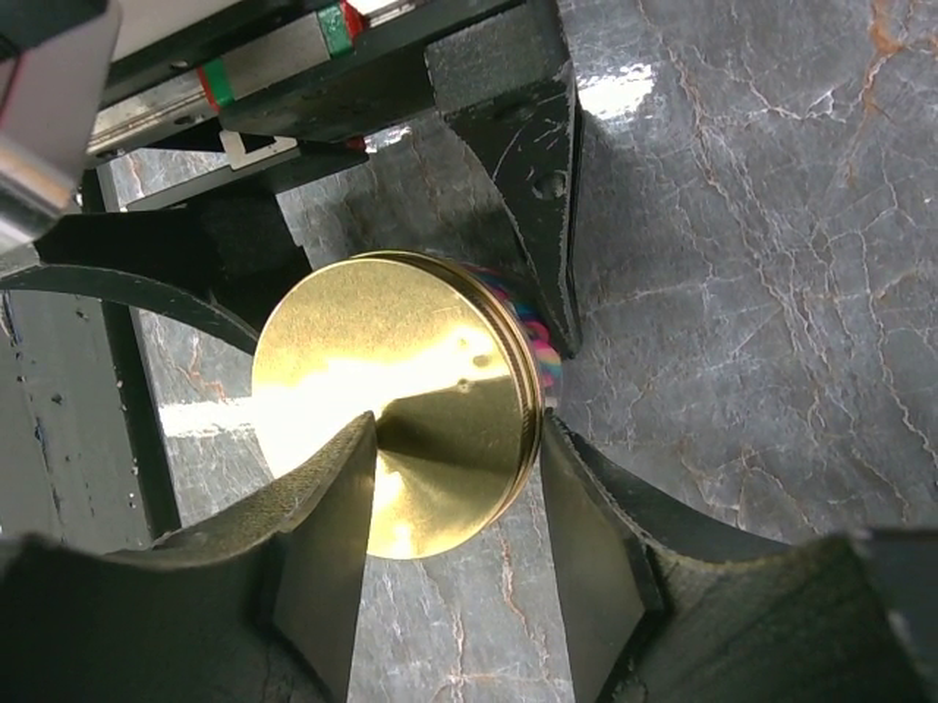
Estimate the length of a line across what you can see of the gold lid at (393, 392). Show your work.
Real span ~ 8.0 cm
Edges: (282, 300), (516, 493)
Apparent span = sqrt((516 - 282)**2 + (493 - 300)**2) = 303 px
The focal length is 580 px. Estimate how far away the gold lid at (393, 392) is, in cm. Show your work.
Depth = focal length * real span / apparent span = 580 * 8.0 / 303 = 15.3 cm
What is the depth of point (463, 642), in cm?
23.5
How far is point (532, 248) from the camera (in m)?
0.145
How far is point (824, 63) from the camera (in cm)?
16.2
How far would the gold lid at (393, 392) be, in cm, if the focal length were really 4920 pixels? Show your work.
Depth = focal length * real span / apparent span = 4920 * 8.0 / 303 = 129.9 cm
